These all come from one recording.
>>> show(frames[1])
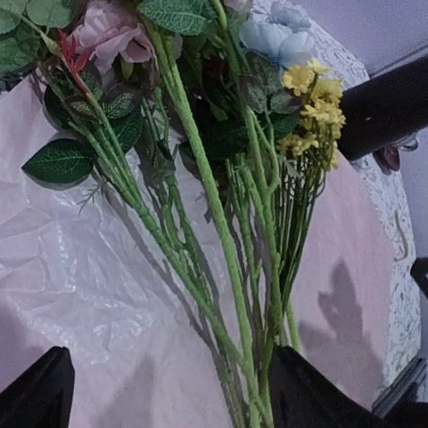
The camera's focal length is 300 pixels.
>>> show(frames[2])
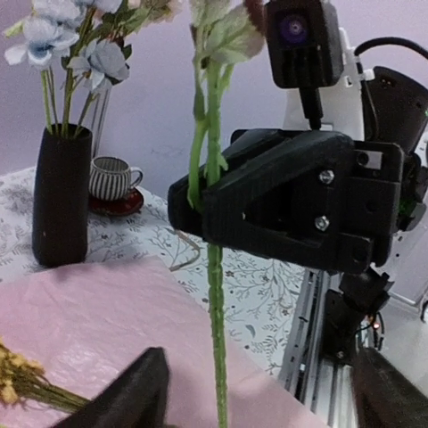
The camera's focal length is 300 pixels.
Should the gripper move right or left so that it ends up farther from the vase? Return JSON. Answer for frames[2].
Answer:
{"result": "right"}
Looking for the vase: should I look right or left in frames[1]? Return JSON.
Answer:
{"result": "right"}
